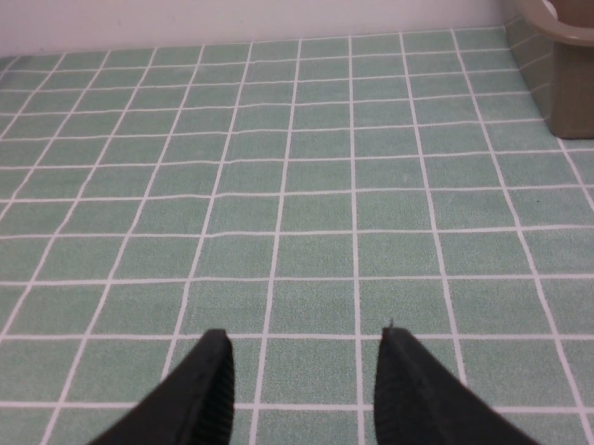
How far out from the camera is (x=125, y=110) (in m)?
0.479

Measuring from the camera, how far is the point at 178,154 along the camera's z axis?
1.391 feet

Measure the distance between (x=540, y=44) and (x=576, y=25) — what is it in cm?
16.9

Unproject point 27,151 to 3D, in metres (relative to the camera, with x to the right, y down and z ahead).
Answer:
(-0.212, -0.056, 0.441)

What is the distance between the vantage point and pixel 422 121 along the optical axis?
432 millimetres

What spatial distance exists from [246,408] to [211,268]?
0.096 meters

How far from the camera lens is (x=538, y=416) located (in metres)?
0.250

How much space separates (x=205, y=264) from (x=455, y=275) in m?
0.145

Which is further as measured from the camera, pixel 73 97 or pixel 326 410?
pixel 73 97

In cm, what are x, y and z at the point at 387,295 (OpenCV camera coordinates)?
(4.9, 4.0, 30.7)

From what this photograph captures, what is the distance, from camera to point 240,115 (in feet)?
1.504

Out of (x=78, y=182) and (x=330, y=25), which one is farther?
(x=330, y=25)

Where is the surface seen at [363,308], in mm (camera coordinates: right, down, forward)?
(36, 46, 302)

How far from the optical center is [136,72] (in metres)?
0.532

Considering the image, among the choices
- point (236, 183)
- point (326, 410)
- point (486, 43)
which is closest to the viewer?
point (326, 410)

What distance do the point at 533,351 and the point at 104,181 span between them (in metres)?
0.302

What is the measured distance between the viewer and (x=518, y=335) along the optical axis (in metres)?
0.282

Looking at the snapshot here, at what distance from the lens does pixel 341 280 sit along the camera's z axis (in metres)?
0.317

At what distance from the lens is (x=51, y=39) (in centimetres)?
57.5

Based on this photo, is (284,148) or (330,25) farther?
(330,25)

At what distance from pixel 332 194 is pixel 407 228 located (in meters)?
0.058

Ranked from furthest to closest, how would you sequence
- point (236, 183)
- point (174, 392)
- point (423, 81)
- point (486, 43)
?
point (486, 43) > point (423, 81) > point (236, 183) > point (174, 392)

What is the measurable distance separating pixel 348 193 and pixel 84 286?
6.92 inches
